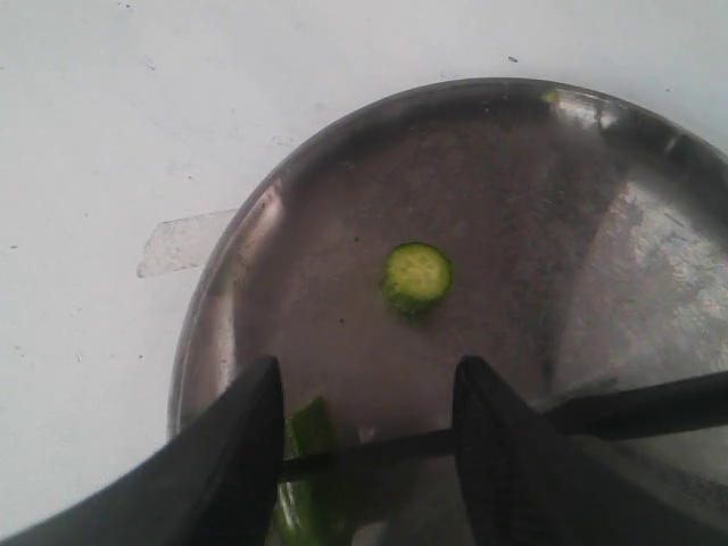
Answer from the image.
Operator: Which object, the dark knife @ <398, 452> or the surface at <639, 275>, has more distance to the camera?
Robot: The surface at <639, 275>
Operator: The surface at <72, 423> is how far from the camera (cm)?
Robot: 18.0cm
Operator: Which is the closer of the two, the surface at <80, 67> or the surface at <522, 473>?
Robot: The surface at <522, 473>
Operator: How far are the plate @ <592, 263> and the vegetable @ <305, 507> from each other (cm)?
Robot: 14.2cm
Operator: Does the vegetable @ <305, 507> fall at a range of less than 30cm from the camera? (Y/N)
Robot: Y
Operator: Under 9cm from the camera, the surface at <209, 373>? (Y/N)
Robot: N
